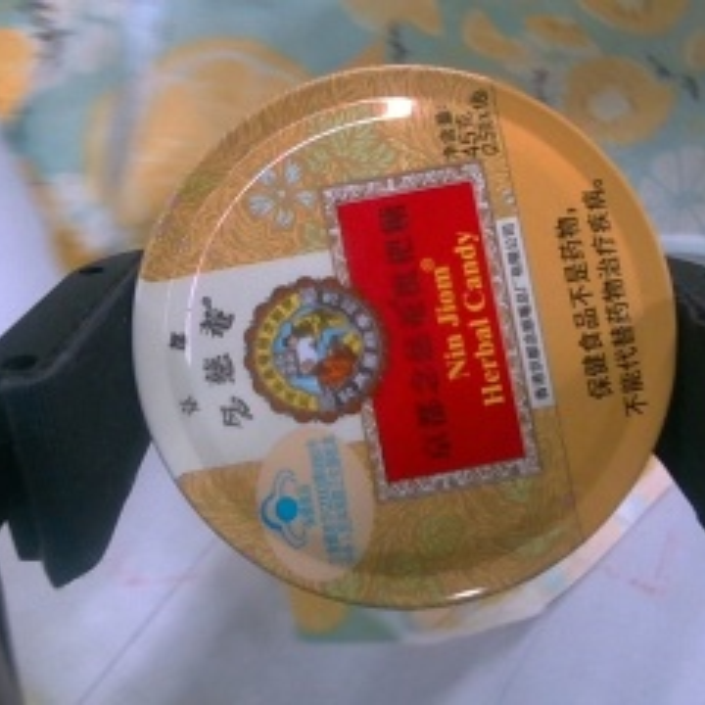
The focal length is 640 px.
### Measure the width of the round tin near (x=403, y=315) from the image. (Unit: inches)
roughly 2.6 in

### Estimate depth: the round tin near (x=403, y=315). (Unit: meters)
Maybe 0.076 m.

